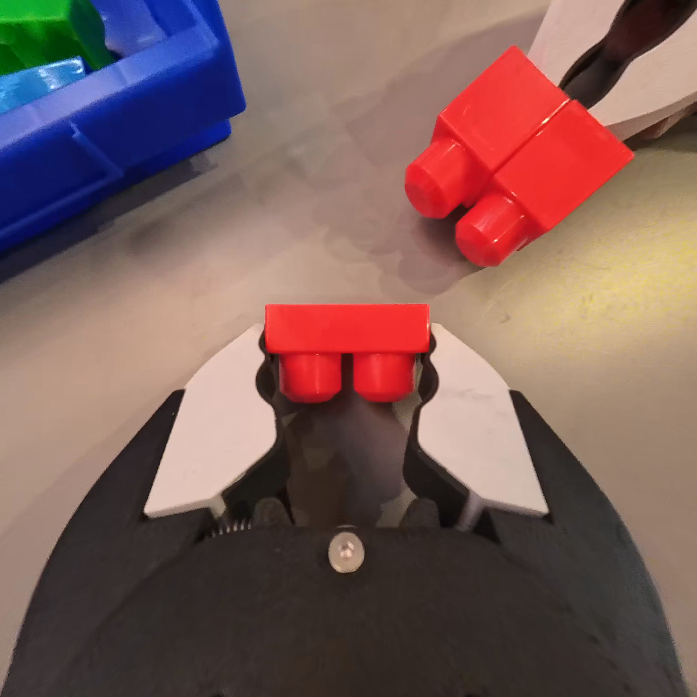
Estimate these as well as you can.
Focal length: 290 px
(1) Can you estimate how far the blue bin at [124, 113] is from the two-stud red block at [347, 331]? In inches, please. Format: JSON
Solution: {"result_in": 4.6}
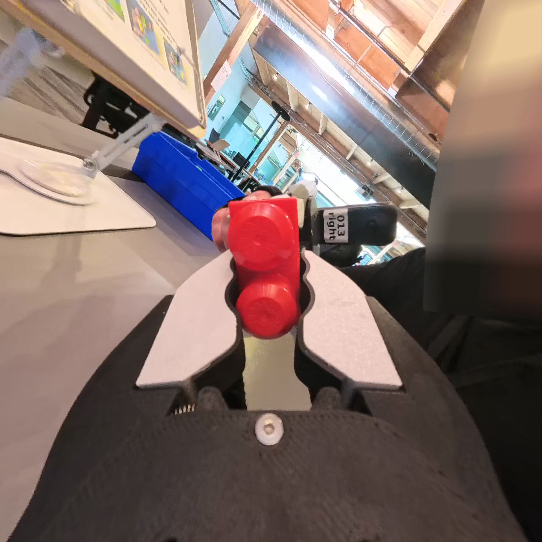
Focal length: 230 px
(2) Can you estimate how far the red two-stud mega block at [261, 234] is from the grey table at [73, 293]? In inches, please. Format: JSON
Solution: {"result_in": 7.9}
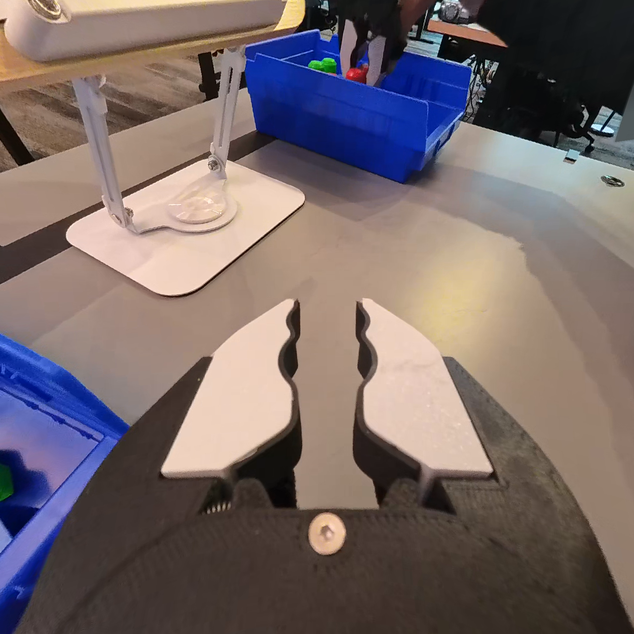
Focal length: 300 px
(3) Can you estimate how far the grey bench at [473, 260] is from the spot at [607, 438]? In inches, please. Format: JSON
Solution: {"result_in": 8.0}
